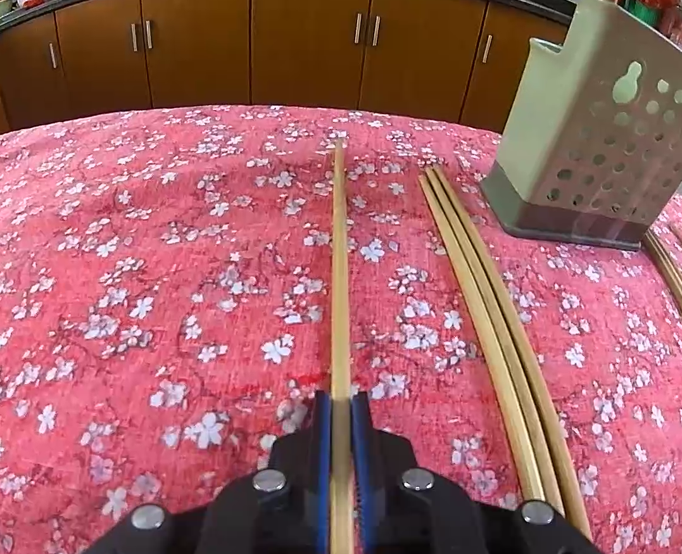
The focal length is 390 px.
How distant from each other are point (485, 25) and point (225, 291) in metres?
1.356

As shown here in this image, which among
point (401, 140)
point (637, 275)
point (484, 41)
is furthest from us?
point (484, 41)

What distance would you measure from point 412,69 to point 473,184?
116.7cm

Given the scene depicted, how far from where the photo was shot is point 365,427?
97 mm

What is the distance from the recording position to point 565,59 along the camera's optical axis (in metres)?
0.142

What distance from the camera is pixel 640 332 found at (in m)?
0.166

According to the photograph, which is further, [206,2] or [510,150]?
[206,2]

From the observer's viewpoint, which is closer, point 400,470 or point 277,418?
point 400,470

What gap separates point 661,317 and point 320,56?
1274 millimetres

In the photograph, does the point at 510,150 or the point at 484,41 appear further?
the point at 484,41

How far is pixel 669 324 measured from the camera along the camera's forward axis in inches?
6.89

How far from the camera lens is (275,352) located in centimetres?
13.9

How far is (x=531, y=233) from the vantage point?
20.7 cm

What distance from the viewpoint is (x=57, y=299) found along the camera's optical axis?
0.469ft

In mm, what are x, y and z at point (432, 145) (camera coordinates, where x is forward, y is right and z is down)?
(268, 66, -97)

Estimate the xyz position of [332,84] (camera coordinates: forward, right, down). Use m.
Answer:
(1.239, -0.029, -0.672)

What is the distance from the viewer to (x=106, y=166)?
219 mm

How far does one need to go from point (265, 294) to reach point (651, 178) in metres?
0.236

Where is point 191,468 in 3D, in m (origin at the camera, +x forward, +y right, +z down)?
(0.105, -0.047, 0.059)

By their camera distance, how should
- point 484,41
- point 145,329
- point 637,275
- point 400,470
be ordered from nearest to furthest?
point 400,470 → point 145,329 → point 637,275 → point 484,41

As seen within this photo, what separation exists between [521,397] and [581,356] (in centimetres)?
4.8

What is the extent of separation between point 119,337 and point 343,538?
0.110 m

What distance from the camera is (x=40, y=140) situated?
24.9 centimetres
